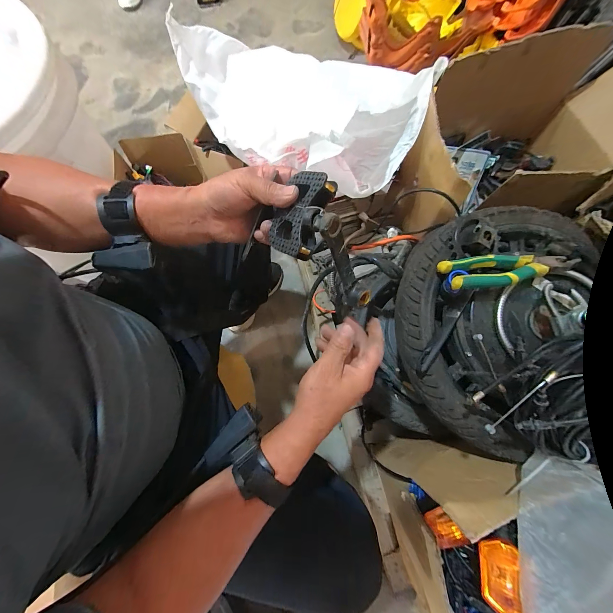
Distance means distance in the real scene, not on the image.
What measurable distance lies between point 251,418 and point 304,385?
76 millimetres

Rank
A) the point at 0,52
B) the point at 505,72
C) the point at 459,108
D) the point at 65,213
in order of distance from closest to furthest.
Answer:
the point at 65,213 → the point at 0,52 → the point at 505,72 → the point at 459,108

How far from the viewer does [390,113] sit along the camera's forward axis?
59.4 centimetres

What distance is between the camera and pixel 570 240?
41.1 cm

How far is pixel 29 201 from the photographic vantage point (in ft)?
0.835

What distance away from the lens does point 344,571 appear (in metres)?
0.333

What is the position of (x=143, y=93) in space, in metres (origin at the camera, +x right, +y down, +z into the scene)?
(-0.672, -0.882, 1.078)

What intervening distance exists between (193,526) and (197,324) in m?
0.261

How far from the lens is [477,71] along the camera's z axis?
0.610 meters

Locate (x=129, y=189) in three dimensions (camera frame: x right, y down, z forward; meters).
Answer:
(-0.187, -0.124, 0.275)

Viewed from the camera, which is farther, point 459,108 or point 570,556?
point 459,108

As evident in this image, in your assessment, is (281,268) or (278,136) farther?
(281,268)

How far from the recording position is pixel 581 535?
0.957 feet

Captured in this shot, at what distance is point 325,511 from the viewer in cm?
38.5

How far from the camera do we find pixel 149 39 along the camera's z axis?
1198 mm

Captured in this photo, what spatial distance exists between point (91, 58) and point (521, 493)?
203.1cm

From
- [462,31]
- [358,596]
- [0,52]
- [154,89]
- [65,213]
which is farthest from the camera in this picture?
[154,89]

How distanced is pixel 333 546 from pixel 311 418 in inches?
8.78

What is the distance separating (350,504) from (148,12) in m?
2.071

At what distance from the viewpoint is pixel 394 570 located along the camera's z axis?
0.604 m

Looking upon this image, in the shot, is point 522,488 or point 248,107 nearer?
point 522,488

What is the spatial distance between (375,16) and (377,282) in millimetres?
1013

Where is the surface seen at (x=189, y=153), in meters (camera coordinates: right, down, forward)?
(-0.286, -0.376, 0.639)
